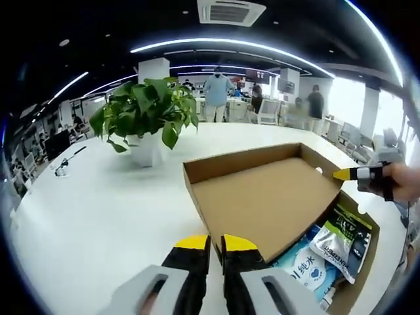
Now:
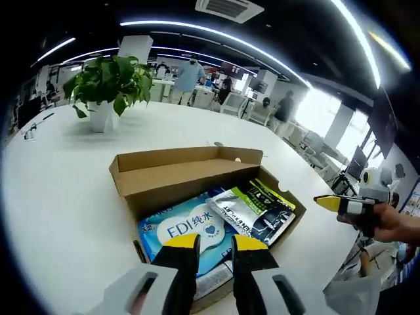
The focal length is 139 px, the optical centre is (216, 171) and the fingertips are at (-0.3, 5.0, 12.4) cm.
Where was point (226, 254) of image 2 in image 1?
[327, 290]
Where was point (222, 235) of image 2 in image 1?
[324, 274]
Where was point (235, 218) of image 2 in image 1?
[334, 255]
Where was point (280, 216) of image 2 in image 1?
[363, 241]
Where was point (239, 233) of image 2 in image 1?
[339, 268]
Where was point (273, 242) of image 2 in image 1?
[360, 270]
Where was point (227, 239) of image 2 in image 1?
[328, 277]
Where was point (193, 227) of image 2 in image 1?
[301, 275]
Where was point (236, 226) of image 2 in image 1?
[335, 263]
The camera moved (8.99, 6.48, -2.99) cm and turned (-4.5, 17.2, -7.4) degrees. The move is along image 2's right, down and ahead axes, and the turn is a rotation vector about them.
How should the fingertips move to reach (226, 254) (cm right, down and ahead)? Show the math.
Same point in image 1: (327, 290)
Lens distortion: too large to triangulate
Estimated depth ≈ 17.4 cm
Right of the camera ≈ 1.5 cm
Down from the camera ≈ 12.0 cm
From the fingertips = (right, down, depth) − fingertips = (1.5, 12.0, 17.4) − (-0.3, 5.0, 12.4) = (1.8, 7.0, 5.0) cm
Between the fingers? no
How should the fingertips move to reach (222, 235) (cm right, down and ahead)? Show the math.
Same point in image 1: (324, 274)
Lens distortion: too large to triangulate
Estimated depth ≈ 19.3 cm
Right of the camera ≈ 1.0 cm
Down from the camera ≈ 9.7 cm
From the fingertips = (right, down, depth) − fingertips = (1.0, 9.7, 19.3) − (-0.3, 5.0, 12.4) = (1.3, 4.7, 6.9) cm
Between the fingers? no
